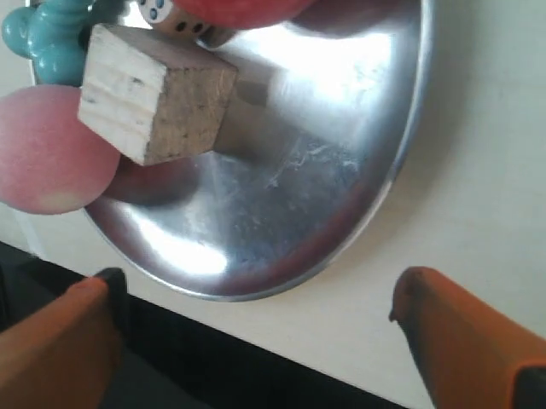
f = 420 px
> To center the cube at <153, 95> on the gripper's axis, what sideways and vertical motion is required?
Move the gripper 5.1 cm left and 4.5 cm up.
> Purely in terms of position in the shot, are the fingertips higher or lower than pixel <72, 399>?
In the shot, the fingertips appear higher than pixel <72, 399>.
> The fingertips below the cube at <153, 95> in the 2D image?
Yes.
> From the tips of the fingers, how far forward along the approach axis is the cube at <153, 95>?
It's 8.9 cm.
